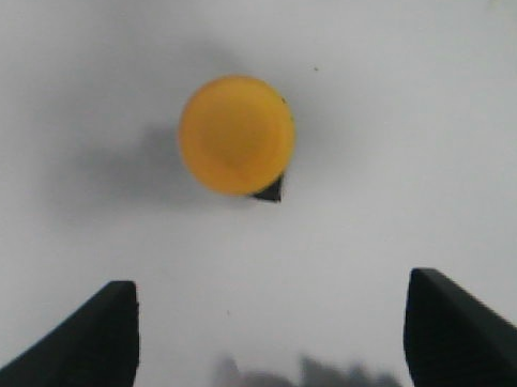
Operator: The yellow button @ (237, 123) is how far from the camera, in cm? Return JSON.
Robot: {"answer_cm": 17}
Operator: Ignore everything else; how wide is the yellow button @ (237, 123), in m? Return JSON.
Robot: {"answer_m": 0.04}
